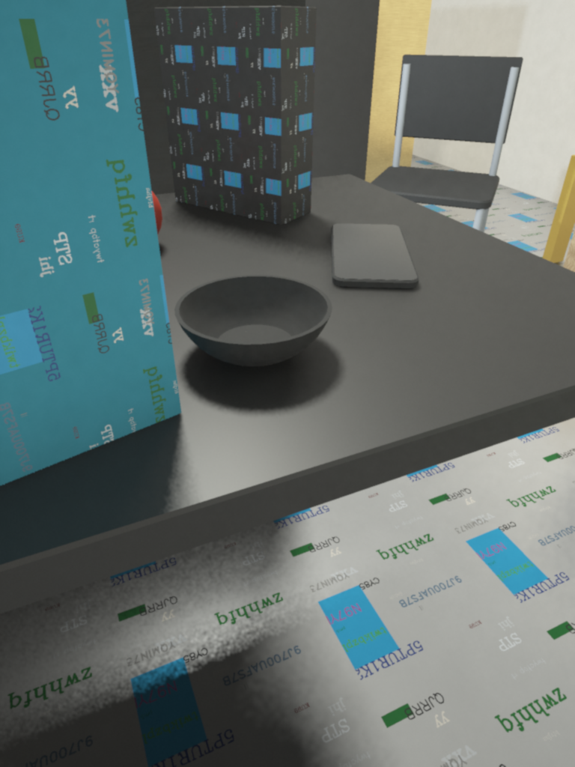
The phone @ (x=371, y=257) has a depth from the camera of 50.4 cm.
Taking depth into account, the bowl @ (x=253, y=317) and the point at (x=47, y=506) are 20.3 cm apart.
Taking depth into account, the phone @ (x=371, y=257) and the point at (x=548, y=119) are 355.0 cm apart.
